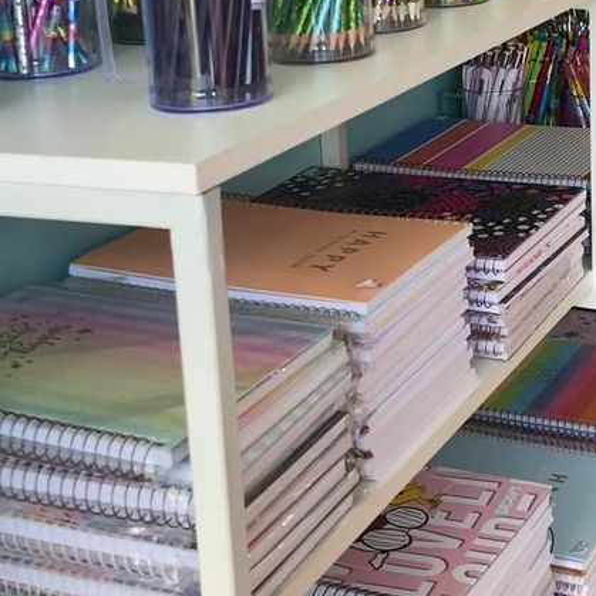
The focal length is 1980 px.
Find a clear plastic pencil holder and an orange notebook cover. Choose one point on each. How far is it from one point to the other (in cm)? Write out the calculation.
Clear plastic pencil holder: pixel (197, 20), depth ≈ 103.7 cm
Orange notebook cover: pixel (296, 255), depth ≈ 127.1 cm
Gap across the image ≈ 14.9 cm
Depth gap = 127.1 - 103.7 = 23.4 cm
Distance = √(gap across the image² + depth gap²) = √(14.9² + 23.4²) = 27.7 cm
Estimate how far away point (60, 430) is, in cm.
106.2
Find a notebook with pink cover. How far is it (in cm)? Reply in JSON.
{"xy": [428, 555], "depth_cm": 138.6}
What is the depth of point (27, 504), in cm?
108.6
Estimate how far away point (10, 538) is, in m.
1.088
